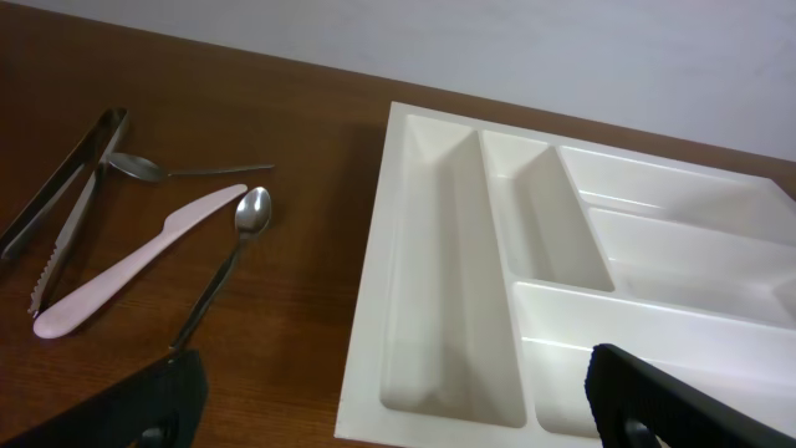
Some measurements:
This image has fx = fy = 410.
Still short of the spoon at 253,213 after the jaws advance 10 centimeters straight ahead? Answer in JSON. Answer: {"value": true}
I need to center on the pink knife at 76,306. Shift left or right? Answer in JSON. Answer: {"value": "left"}
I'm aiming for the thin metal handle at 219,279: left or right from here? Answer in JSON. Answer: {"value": "left"}
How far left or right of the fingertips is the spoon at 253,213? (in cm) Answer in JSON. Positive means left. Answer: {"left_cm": 11.1}
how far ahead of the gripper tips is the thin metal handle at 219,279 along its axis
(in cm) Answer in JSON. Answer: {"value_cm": 16.0}
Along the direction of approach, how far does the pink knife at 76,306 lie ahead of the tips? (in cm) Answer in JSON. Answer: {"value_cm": 11.8}
